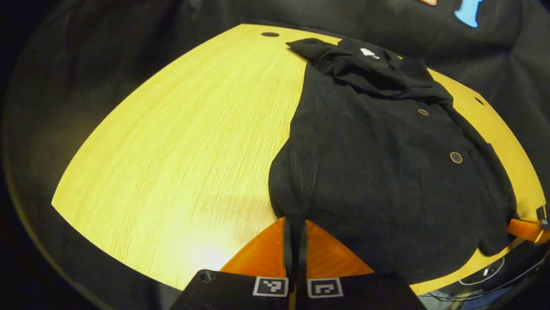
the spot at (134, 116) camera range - 0.20 meters
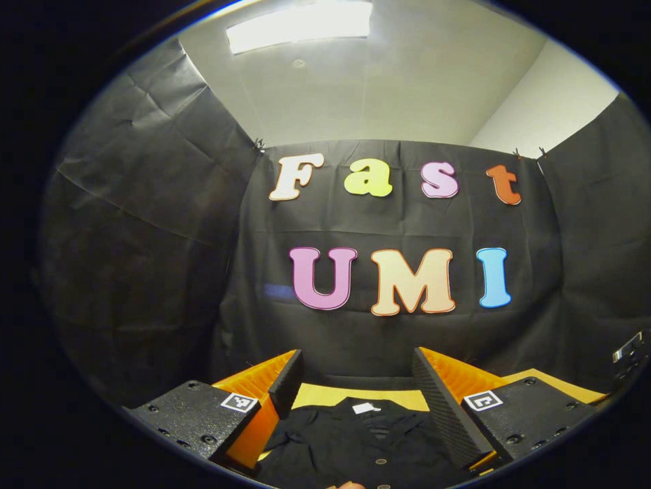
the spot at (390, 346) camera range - 0.72 meters
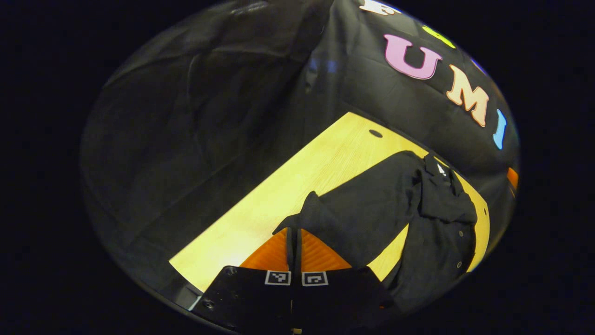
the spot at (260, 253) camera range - 0.09 meters
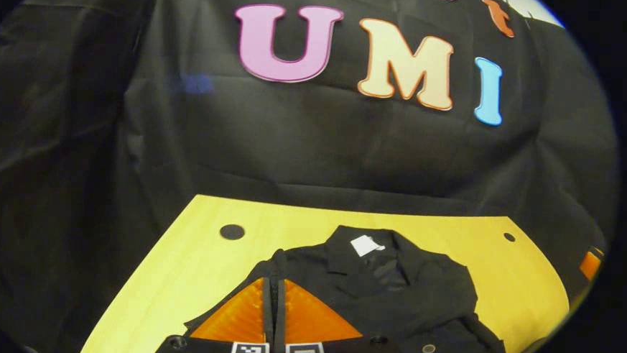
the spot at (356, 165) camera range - 0.70 meters
